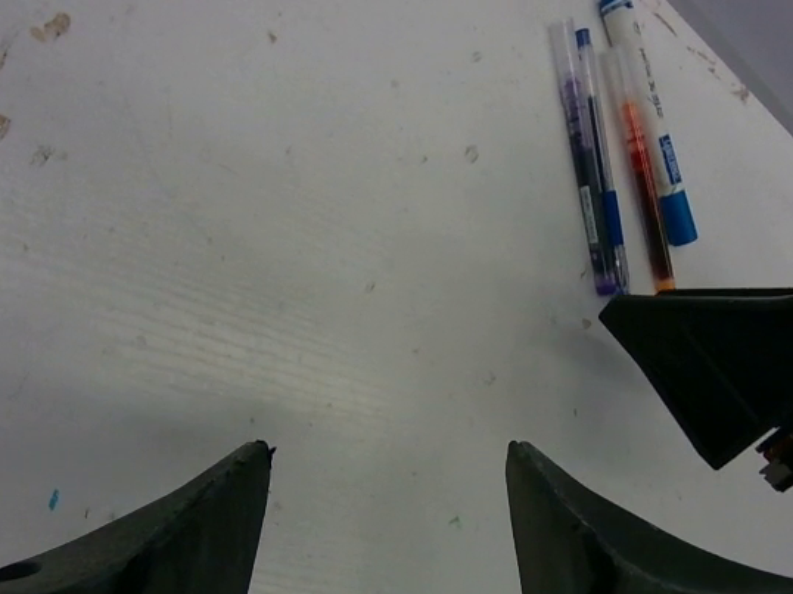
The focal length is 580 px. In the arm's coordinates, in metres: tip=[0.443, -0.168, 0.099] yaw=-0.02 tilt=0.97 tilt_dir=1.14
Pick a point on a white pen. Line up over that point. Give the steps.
White pen: at (622, 30)
Spot straight below the gripper: (289, 424)
Error right in the image ≈ 0.174 m
Error up in the image ≈ 0.203 m
Image right, in the arm's axes = (cos(yaw), sin(yaw)) = (cos(-0.02), sin(-0.02)) = (1.000, -0.020)
Image up, in the arm's axes = (-sin(yaw), cos(yaw)) = (0.020, 1.000)
Move = error right · image right + error up · image up = 0.174 · (1.000, -0.020) + 0.203 · (0.020, 1.000) = (0.178, 0.200) m
Target = tip + move = (0.443, -0.168) + (0.178, 0.200) = (0.621, 0.032) m
Distance to move = √(0.178² + 0.200²) = 0.268 m
Already lined up (within 0.02 m)? 0.268 ≥ 0.02, so no
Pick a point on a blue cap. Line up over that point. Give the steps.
Blue cap: at (675, 210)
Spot straight below the gripper: (289, 424)
Error right in the image ≈ 0.222 m
Error up in the image ≈ 0.114 m
Image right, in the arm's axes = (cos(yaw), sin(yaw)) = (cos(-0.02), sin(-0.02)) = (1.000, -0.020)
Image up, in the arm's axes = (-sin(yaw), cos(yaw)) = (0.020, 1.000)
Move = error right · image right + error up · image up = 0.222 · (1.000, -0.020) + 0.114 · (0.020, 1.000) = (0.224, 0.110) m
Target = tip + move = (0.443, -0.168) + (0.224, 0.110) = (0.667, -0.058) m
Distance to move = √(0.224² + 0.110²) = 0.250 m
Already lined up (within 0.02 m)? 0.250 ≥ 0.02, so no
